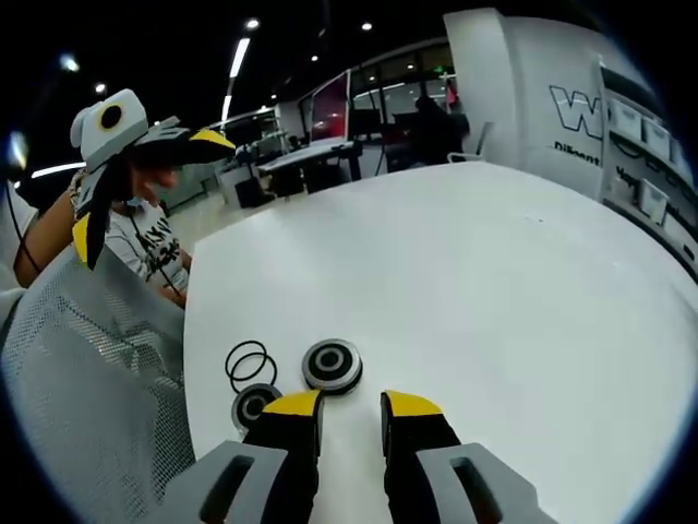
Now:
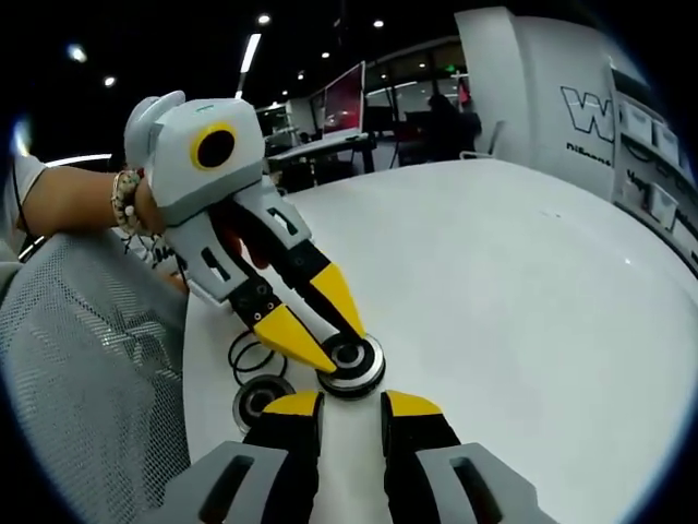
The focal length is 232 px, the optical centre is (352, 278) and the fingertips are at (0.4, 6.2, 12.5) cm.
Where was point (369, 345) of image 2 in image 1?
[348, 349]
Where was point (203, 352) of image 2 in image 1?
[202, 361]
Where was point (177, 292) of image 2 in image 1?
[172, 304]
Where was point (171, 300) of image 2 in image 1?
[167, 312]
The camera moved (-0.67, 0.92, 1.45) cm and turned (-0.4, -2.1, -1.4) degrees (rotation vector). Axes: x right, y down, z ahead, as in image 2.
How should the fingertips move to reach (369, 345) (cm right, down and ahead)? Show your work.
Match in image 1: (348, 349)
Lens distortion: too large to triangulate
Depth by eye ≈ 13.1 cm
Right of the camera = (x − centre x) × depth / focal length = (369 − 352) × 13.1 / 232 = 1.0 cm
Down from the camera = (y − centre y) × depth / focal length = (345 − 278) × 13.1 / 232 = 3.8 cm
From the fingertips = (right, down, depth) − fingertips = (1.0, 3.8, 13.1) − (0.4, 6.2, 12.5) = (0.6, -2.4, 0.6) cm
Would closing now pinch that exact spot? no
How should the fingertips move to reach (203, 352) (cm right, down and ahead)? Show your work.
Match in image 1: (202, 361)
Lens distortion: too large to triangulate
Depth by eye ≈ 16.7 cm
Right of the camera ≈ -13.2 cm
Down from the camera ≈ 6.5 cm
From the fingertips = (right, down, depth) − fingertips = (-13.2, 6.5, 16.7) − (0.4, 6.2, 12.5) = (-13.6, 0.3, 4.2) cm
Would closing now pinch that exact spot? no
